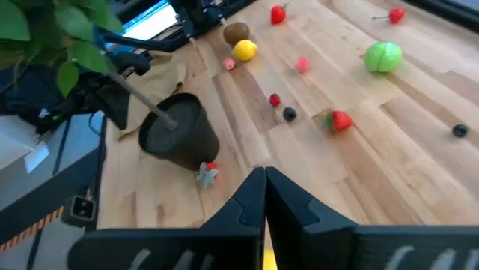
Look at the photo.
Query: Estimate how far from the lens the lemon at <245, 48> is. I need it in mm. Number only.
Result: 525
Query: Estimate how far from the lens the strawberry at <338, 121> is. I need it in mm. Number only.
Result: 346
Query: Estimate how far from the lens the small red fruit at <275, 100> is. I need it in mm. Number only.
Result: 438
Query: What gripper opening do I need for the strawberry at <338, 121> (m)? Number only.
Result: 0.034
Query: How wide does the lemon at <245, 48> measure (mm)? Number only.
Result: 47
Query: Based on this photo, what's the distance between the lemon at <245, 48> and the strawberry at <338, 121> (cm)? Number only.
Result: 27.9
